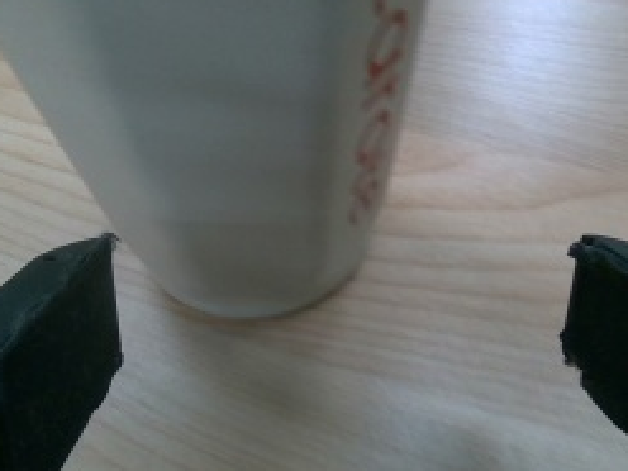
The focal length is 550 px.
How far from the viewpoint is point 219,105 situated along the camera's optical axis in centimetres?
8.9

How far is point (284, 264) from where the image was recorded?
13.2 cm

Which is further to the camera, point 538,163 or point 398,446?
point 538,163

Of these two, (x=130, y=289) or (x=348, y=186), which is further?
(x=130, y=289)

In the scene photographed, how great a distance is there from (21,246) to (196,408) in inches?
3.10

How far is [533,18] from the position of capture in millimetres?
227

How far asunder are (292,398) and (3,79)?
17.4cm

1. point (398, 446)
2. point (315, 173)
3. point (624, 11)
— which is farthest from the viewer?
point (624, 11)

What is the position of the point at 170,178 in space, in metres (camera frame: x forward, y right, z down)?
(0.104, -0.027, -0.011)

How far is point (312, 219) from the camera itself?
120 millimetres

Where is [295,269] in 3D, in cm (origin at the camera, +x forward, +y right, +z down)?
(13.5, -0.5, 0.8)

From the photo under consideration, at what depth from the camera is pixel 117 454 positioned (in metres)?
0.133

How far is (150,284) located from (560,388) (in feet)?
0.376

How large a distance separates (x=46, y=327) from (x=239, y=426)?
0.076 metres

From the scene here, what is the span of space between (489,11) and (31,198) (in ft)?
0.634

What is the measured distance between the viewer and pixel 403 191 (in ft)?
0.587

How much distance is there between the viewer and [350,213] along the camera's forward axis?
128mm

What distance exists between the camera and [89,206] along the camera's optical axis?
176 mm

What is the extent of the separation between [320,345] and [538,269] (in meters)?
0.067

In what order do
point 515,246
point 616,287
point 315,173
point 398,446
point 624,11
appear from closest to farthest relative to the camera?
point 616,287, point 315,173, point 398,446, point 515,246, point 624,11

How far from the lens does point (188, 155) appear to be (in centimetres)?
9.8

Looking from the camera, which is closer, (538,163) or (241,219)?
(241,219)

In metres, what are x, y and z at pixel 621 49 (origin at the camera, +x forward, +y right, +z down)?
(0.215, 0.119, -0.072)
